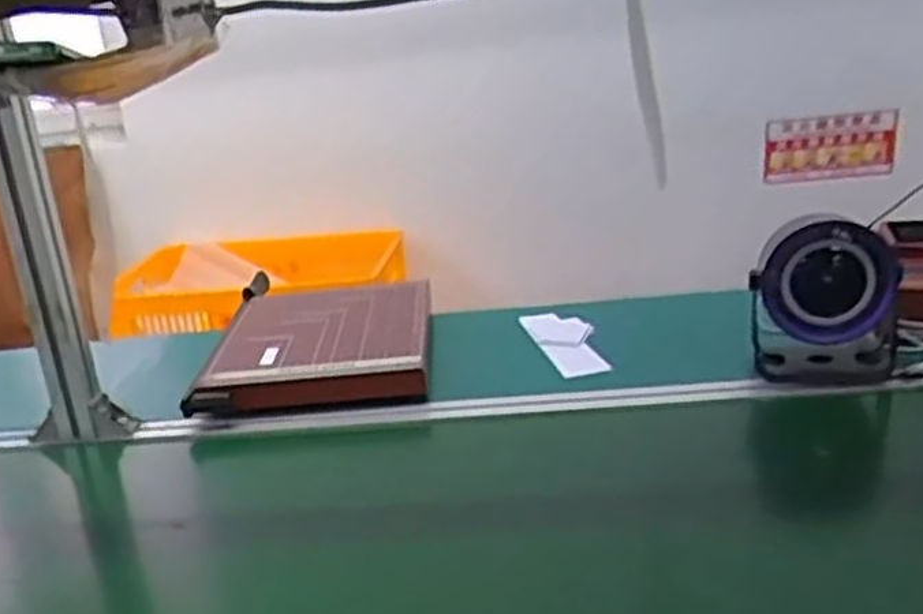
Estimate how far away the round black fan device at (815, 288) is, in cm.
102.1
